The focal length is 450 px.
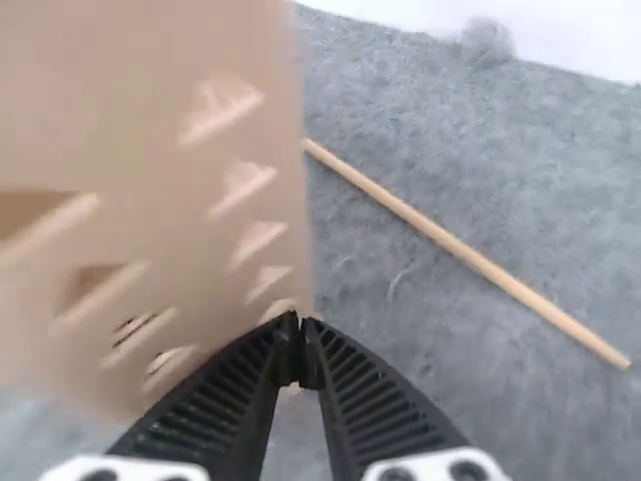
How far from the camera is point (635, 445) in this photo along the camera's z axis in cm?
15.8

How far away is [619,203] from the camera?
21.2 cm

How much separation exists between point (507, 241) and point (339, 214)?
77mm

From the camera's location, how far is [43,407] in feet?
0.575

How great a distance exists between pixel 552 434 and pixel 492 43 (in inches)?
8.76

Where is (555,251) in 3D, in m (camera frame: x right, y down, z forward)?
(0.105, 0.007, 0.201)

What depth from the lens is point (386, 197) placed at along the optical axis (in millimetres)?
221

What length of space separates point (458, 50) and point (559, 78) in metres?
0.060

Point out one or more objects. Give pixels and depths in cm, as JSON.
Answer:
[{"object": "chopstick", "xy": [461, 252], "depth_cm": 20.2}]

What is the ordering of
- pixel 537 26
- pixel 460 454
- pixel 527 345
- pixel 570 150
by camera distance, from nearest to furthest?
pixel 460 454 < pixel 527 345 < pixel 570 150 < pixel 537 26

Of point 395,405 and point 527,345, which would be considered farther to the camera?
point 527,345

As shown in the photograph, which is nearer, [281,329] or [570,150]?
[281,329]

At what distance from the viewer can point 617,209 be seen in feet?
0.690

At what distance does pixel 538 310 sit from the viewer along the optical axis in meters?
0.186

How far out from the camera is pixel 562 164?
226mm

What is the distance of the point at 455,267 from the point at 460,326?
27 millimetres

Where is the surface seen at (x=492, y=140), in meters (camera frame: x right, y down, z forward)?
(0.092, -0.049, 0.238)

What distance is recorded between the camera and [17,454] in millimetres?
166
